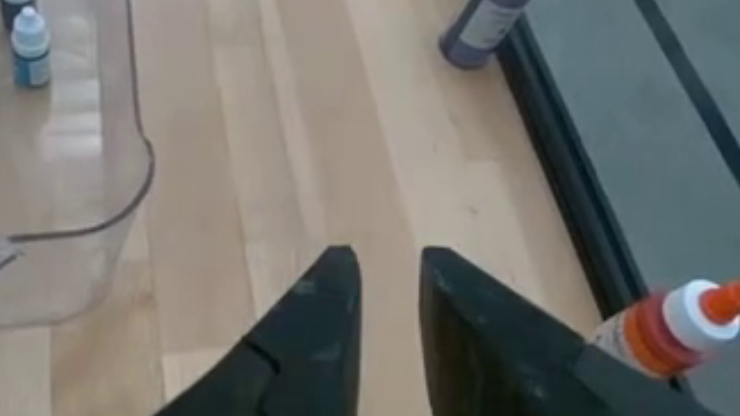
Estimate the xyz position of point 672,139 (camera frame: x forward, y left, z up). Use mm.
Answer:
(1821, -718, 166)

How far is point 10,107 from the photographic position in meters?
0.363

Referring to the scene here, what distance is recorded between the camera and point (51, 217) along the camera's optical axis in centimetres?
34.5

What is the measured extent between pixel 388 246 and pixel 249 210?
78mm

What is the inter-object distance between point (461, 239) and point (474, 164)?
2.13 inches

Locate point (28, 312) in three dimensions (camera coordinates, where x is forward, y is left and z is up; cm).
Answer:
(31.4, 15.1, -4.6)

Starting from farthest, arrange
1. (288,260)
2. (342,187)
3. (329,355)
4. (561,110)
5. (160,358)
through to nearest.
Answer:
1. (561,110)
2. (342,187)
3. (288,260)
4. (160,358)
5. (329,355)

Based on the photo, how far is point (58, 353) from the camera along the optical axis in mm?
318

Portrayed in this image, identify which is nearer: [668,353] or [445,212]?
[668,353]

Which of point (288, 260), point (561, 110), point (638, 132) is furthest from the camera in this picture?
point (638, 132)

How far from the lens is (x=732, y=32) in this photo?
2.117 m

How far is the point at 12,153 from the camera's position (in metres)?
0.352

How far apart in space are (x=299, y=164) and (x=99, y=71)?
0.403ft

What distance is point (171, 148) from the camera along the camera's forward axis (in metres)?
0.384

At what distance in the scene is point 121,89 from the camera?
1.282ft

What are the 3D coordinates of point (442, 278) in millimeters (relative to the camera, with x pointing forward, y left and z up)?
(94, -9, -9)

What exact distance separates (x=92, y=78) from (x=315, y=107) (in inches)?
5.02

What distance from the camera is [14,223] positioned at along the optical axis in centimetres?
33.7

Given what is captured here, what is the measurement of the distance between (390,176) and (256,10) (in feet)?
0.447

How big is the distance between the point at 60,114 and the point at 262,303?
0.146 metres

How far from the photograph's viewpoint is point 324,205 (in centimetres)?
40.0

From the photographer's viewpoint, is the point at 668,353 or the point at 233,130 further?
the point at 233,130
